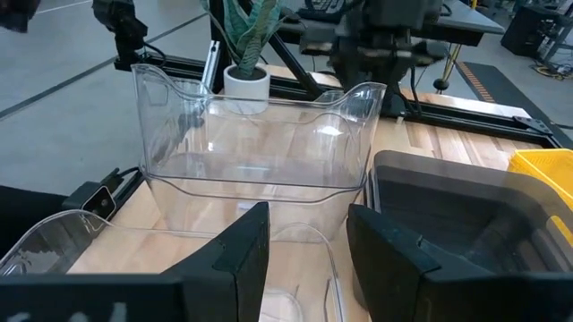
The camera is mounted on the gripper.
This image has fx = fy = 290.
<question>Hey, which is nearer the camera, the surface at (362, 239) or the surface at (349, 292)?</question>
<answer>the surface at (362, 239)</answer>
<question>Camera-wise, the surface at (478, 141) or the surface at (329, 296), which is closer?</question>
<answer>the surface at (329, 296)</answer>
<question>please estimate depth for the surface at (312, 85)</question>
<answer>65.5cm</answer>
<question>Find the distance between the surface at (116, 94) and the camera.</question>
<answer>234.8cm</answer>
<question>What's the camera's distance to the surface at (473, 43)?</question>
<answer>88.2cm</answer>
